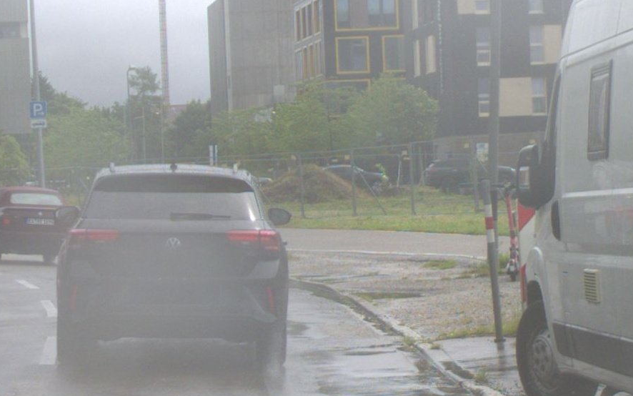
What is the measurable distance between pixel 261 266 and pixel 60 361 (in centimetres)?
168

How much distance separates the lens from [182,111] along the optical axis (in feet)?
58.5

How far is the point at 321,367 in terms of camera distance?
17.6 metres

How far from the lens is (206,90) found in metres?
17.7

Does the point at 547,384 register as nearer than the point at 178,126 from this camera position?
Yes

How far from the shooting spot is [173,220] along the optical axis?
17.8 meters

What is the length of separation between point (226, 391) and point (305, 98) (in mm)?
2668

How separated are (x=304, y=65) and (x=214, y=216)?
1.28 metres

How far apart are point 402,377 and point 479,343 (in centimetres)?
211

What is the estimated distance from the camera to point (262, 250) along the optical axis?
17719 mm

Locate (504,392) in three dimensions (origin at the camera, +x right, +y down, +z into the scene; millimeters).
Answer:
(1322, 1364, 17312)

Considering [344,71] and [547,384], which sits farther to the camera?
[344,71]

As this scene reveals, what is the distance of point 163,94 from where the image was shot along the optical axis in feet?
58.6

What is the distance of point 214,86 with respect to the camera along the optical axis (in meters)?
17.6

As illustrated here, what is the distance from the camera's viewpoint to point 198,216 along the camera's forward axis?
1775 cm

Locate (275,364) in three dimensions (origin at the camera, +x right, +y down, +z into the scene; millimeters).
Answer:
(-295, 1198, 17662)

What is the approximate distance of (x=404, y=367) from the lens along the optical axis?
17317 mm

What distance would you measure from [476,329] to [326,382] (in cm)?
414

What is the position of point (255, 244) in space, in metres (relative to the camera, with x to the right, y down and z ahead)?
(-0.44, 0.34, 17.76)

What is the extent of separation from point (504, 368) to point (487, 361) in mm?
424
